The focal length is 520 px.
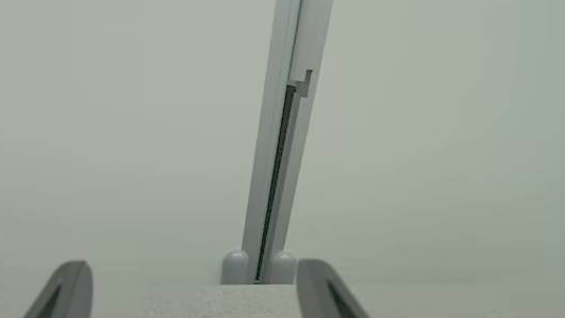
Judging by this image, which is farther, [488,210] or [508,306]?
[488,210]

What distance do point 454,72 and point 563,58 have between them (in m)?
0.16

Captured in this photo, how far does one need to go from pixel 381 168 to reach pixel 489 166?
17.0 cm

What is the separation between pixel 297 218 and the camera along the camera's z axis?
2.530ft

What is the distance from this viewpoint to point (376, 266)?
83.4cm

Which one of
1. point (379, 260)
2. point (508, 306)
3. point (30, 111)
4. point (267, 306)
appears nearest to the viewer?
point (267, 306)

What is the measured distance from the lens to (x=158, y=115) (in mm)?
663

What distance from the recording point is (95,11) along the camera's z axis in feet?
1.99

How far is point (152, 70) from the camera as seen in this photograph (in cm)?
64.5

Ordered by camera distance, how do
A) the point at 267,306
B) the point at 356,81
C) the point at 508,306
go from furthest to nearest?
1. the point at 356,81
2. the point at 508,306
3. the point at 267,306

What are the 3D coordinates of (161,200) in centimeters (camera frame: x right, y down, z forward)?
(-16.6, 5.5, 69.9)

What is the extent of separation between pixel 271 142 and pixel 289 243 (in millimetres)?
162

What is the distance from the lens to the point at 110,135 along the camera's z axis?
651 millimetres

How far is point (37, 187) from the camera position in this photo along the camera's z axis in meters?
0.64

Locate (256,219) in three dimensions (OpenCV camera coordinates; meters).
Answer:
(-0.038, 0.087, 0.753)

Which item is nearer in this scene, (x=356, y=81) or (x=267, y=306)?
(x=267, y=306)

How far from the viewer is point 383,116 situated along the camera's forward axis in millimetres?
754

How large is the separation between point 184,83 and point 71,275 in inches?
23.15

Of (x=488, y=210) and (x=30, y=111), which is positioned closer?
(x=30, y=111)

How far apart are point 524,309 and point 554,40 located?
0.46 meters

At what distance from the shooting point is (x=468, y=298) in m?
0.47

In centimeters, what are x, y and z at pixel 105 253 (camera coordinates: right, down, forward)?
(-24.8, 13.0, 69.6)

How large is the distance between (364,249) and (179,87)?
380mm
